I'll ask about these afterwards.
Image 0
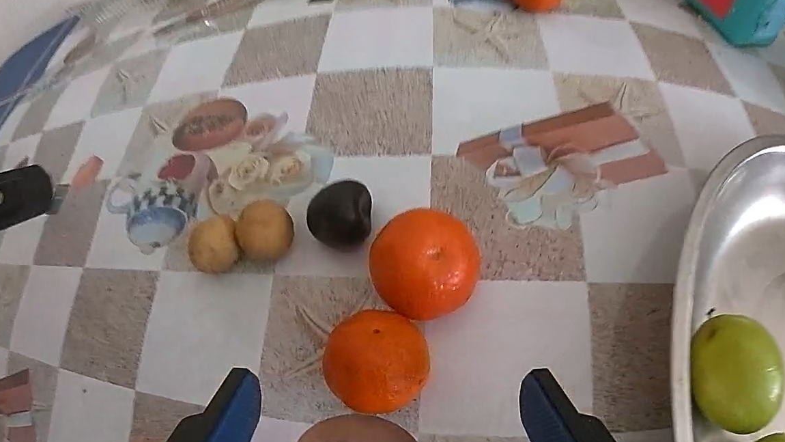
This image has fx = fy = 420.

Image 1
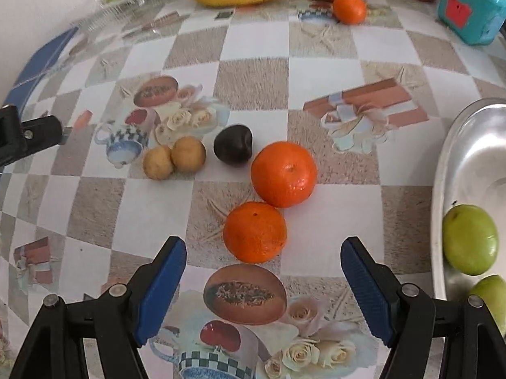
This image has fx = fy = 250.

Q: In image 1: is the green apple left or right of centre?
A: right
